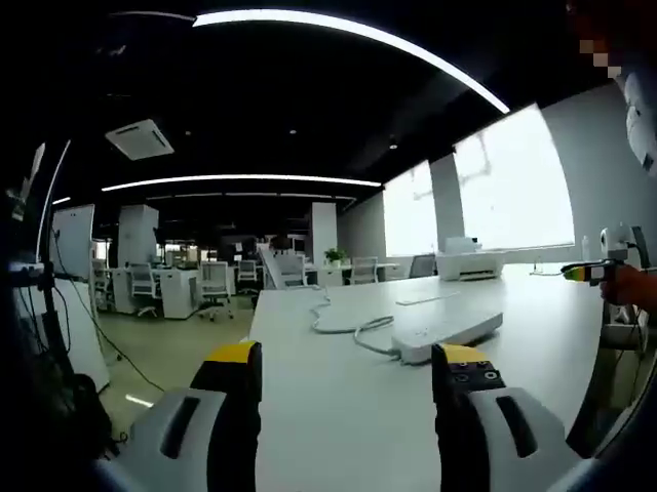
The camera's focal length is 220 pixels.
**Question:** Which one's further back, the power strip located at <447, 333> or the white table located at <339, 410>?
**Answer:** The power strip.

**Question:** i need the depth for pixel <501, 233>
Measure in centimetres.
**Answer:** Approximately 232.6 cm.

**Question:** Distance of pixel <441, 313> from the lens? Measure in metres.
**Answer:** Approximately 0.514 m.

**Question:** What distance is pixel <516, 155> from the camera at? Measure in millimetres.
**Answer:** Approximately 1934 mm.

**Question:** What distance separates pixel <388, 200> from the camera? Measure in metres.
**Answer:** Approximately 4.963 m.

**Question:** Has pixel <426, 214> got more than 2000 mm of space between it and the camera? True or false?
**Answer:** True.

